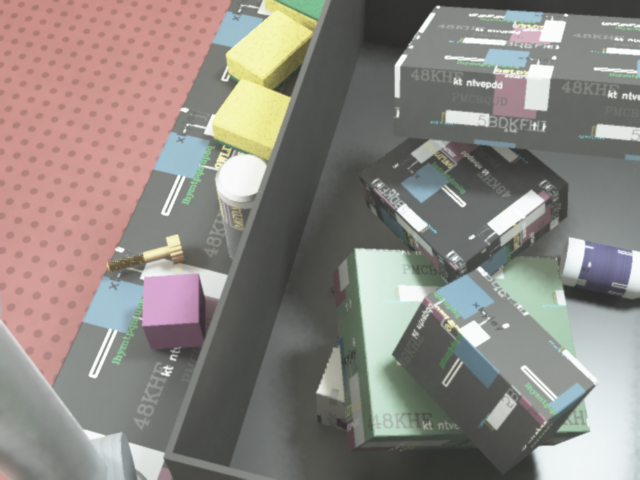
Input: Distance of the box at column 492, row 368 from the lens (centimetres)? Return JSON.
Output: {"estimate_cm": 65.1}
Input: distance from camera to the bolt at column 151, row 256 (centimetres)? Return JSON.
Output: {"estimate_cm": 94.0}
Input: Looking at this photo, would you say the point at column 66, row 183 is nearer to the camera than the sponge at column 270, row 52? Return JSON.
Output: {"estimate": false}
Input: Please report how much more distance separates the camera from the point at column 631, row 162 than from the point at column 533, row 269. Use centimetres. Return JSON.
Output: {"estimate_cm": 19.9}
